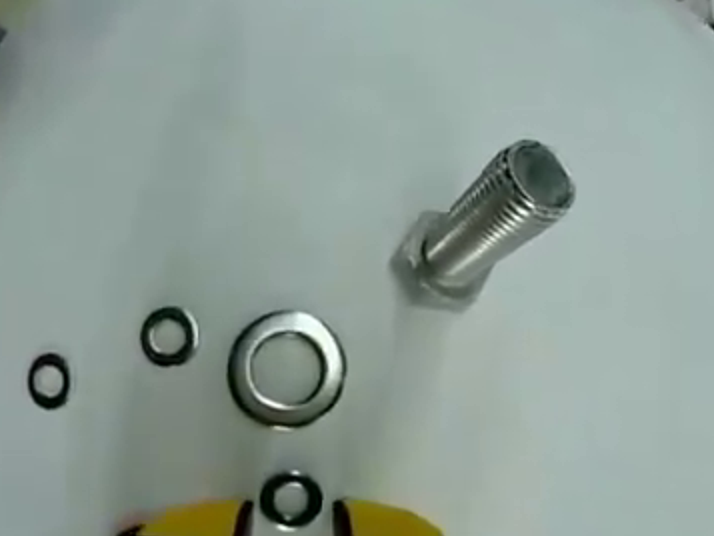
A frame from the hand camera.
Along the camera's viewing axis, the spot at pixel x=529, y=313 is 15 centimetres out.
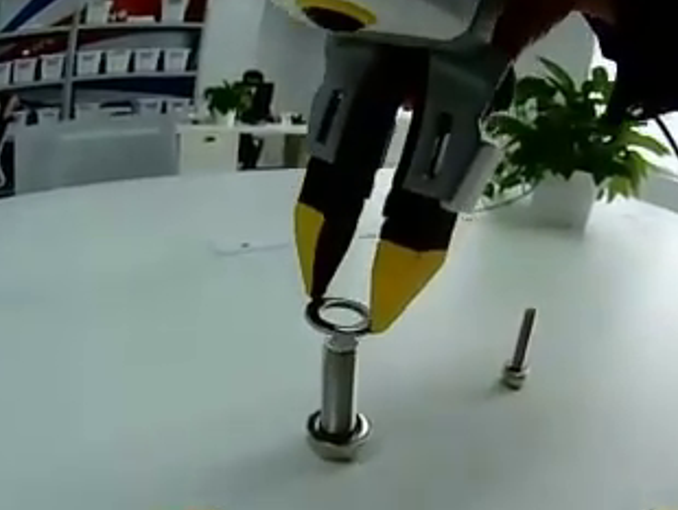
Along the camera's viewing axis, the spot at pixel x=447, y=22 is 14 centimetres out.
